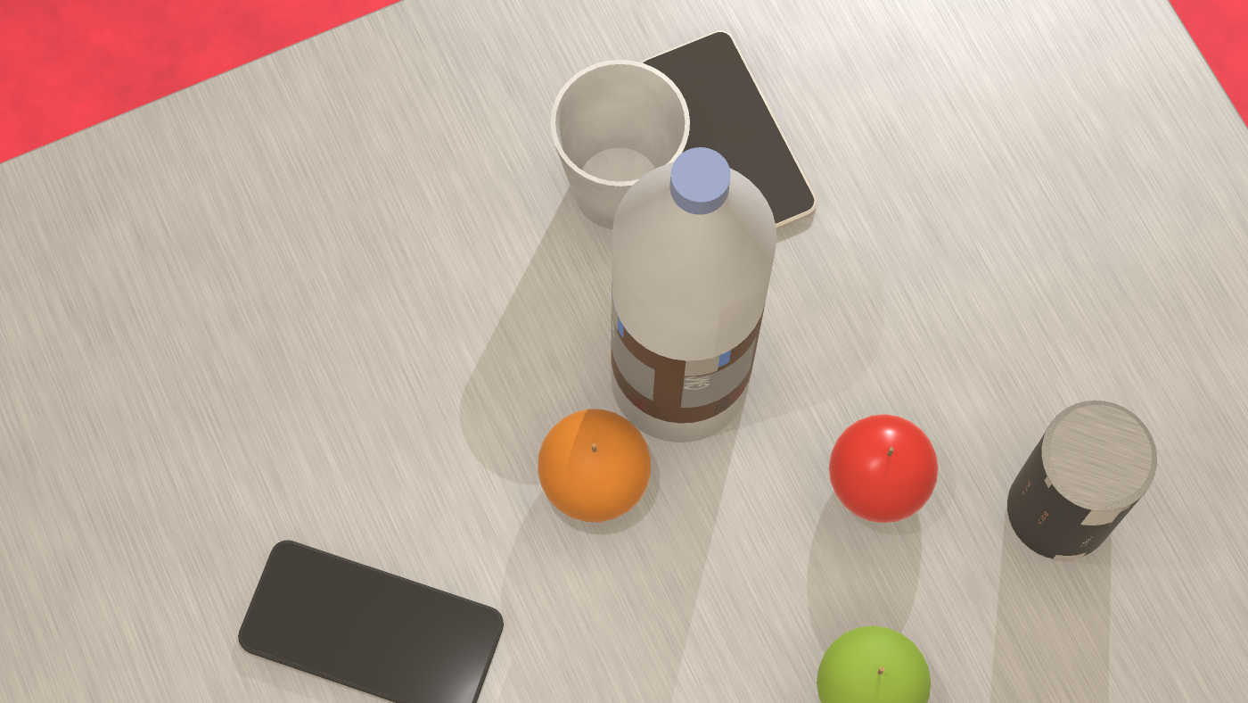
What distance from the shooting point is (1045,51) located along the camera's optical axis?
57.69 inches

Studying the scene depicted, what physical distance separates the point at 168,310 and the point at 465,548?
0.249 m

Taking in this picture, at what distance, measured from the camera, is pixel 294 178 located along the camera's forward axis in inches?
56.26

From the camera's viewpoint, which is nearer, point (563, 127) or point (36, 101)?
point (563, 127)

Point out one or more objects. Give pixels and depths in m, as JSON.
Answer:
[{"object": "cup", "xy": [616, 131], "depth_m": 1.417}, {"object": "phone", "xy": [369, 628], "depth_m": 1.321}]

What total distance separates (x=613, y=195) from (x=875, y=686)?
0.337 metres

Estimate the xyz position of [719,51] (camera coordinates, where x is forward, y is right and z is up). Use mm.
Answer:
(1454, 64, 200)

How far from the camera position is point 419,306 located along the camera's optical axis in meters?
1.400

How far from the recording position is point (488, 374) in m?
1.385

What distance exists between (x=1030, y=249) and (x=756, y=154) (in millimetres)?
189

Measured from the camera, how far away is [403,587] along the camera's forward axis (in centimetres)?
133.0

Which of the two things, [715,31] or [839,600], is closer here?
[839,600]

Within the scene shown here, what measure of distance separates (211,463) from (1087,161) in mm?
600

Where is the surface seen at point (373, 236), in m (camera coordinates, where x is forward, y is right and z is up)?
(1.416, -0.163, 0.074)

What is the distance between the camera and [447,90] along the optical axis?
145.1 cm

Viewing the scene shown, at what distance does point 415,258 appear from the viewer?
1.411 metres

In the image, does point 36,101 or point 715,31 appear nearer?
point 715,31

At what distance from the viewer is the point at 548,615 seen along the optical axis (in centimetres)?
133.3
